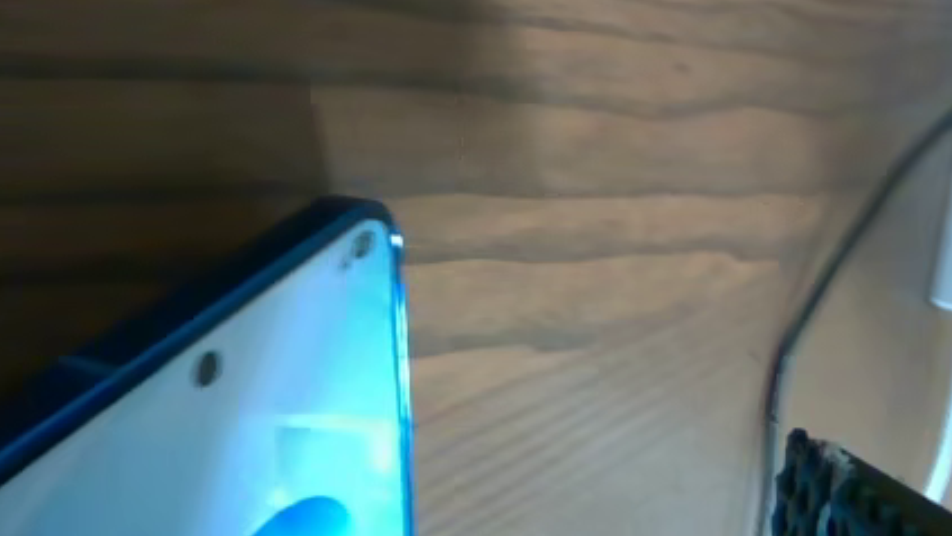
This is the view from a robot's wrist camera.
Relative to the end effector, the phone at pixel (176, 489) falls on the left.
